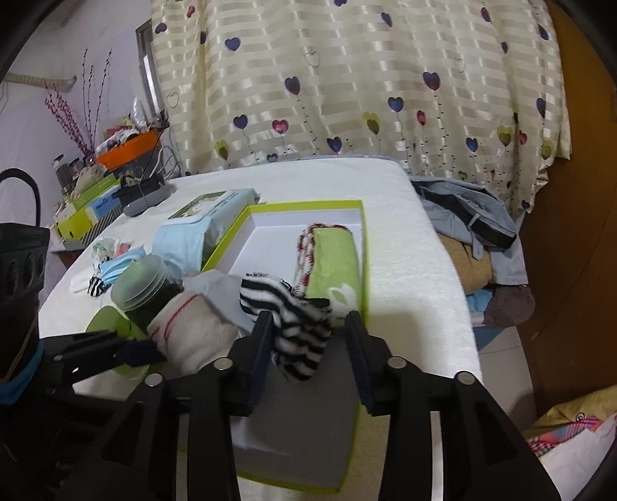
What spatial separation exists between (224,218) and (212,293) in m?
0.126

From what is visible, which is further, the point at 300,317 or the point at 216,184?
the point at 216,184

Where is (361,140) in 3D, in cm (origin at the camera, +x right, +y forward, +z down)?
(16.6, 65.1, -35.9)

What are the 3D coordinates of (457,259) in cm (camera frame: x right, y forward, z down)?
(35.5, 47.8, 0.2)

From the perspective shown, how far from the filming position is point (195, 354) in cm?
13.1

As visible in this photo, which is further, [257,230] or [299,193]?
[299,193]

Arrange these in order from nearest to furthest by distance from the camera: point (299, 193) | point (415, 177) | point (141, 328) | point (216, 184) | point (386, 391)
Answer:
point (386, 391)
point (141, 328)
point (299, 193)
point (216, 184)
point (415, 177)

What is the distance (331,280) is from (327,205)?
0.445ft

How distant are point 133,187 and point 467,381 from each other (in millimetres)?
699

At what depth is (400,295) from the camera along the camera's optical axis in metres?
0.202

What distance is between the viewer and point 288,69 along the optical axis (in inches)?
21.20

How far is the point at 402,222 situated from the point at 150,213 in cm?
53.9

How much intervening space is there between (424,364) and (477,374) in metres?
0.048

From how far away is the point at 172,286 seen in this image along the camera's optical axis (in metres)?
0.208

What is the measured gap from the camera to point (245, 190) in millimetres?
315

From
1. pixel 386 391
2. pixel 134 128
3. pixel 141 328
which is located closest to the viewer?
pixel 386 391

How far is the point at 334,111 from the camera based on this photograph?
58.4 cm

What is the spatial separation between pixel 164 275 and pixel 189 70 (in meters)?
0.685

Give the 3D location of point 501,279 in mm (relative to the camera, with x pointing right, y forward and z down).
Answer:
(476, 434, 51)

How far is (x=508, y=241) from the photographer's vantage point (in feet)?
1.342

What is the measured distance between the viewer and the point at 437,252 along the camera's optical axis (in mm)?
236

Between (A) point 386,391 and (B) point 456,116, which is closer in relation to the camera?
(A) point 386,391

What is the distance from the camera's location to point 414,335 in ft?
0.556
